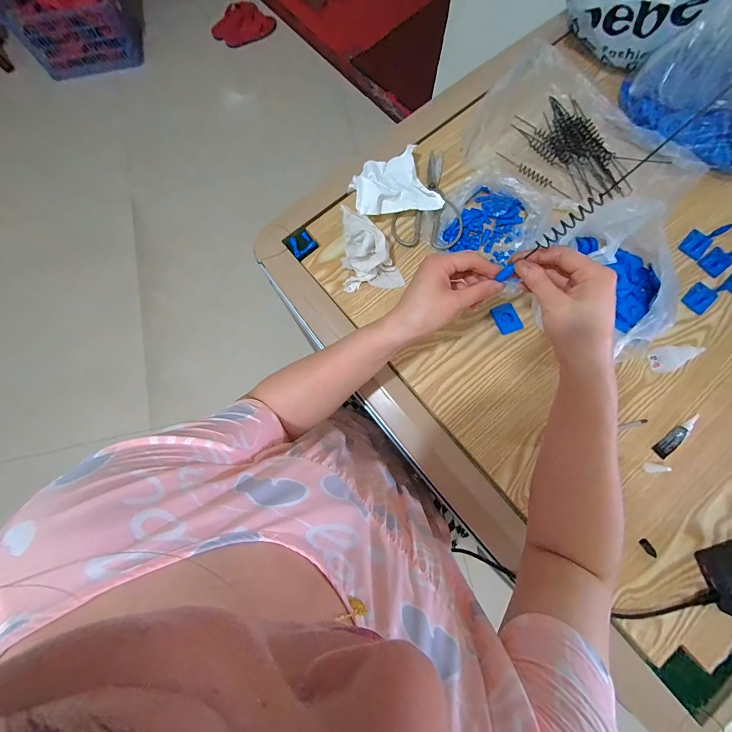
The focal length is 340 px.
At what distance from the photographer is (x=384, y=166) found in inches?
22.25

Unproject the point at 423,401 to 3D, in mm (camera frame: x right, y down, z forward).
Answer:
(84, 52, 493)

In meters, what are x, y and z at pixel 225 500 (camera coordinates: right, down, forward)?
(-0.101, 0.097, 0.245)

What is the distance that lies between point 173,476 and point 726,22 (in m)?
0.799

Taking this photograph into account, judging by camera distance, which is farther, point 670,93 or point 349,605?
point 670,93

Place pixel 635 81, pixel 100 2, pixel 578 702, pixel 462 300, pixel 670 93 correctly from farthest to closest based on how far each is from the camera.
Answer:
pixel 100 2, pixel 635 81, pixel 670 93, pixel 462 300, pixel 578 702

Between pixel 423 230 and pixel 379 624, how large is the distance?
507 mm

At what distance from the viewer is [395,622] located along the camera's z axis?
243 millimetres

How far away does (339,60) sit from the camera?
2146mm

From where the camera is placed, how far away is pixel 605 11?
0.532 m

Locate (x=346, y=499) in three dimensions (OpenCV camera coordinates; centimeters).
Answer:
(-1.8, 12.8, 32.4)

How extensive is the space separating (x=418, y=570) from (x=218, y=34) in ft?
9.292

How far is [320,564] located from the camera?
0.255 meters

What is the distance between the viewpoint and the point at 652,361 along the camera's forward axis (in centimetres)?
49.0

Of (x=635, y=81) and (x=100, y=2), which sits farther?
(x=100, y=2)

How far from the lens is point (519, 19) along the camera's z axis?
98.9cm

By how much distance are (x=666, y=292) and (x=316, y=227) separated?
502mm

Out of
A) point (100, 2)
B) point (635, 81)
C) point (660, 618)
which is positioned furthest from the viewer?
point (100, 2)

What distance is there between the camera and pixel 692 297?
0.508 meters

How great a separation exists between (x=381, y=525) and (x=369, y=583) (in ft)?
0.224

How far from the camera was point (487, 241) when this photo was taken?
0.537 m

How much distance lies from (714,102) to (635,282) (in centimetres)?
27.8
